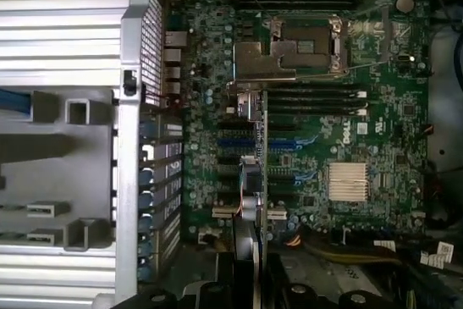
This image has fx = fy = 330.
Question: which way should the motherboard located at (350, 123) move sideways to be horizontally centered in the image? one word please.
Answer: Left

Question: Can you tell me if the small heatsink is too wide for a gripper that opens to 0.88in?
Answer: Yes

Question: in the picture, is the motherboard located at (350, 123) down or up relative to the small heatsink?
Answer: Up

Question: To head to the CPU socket, should the small heatsink move down or up in the image?
Answer: Up

Question: Must the CPU socket go left or right to be in the horizontal centre of the picture?
Answer: Left

